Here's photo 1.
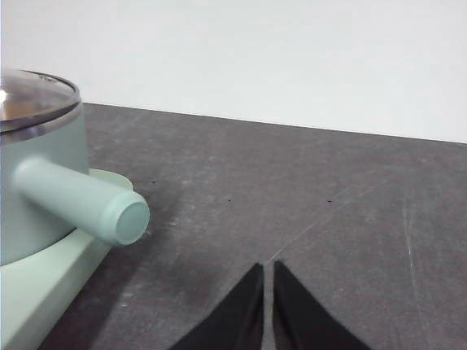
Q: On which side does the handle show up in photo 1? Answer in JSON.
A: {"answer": "left"}
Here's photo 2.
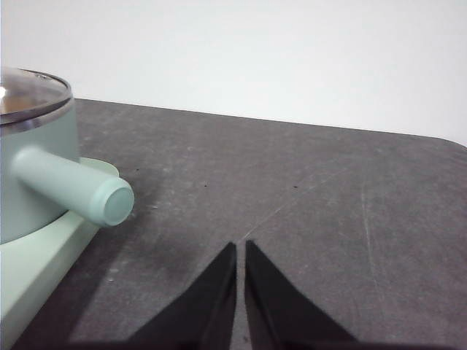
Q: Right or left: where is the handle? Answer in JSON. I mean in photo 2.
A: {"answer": "left"}
